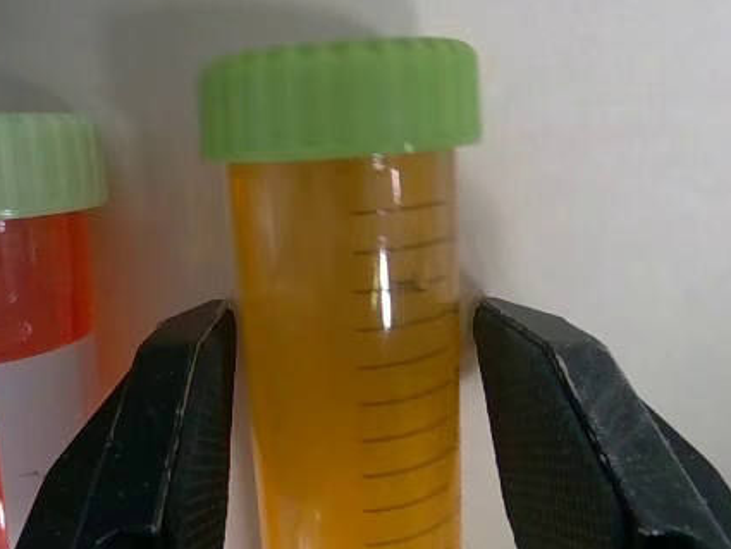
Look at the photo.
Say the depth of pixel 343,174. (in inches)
about 3.3 inches
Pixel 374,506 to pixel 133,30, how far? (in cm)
about 7.4 centimeters
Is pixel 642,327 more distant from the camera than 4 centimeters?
yes
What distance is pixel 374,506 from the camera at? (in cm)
about 9.3 centimeters
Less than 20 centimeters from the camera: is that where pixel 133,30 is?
yes
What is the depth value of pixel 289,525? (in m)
about 0.098 meters
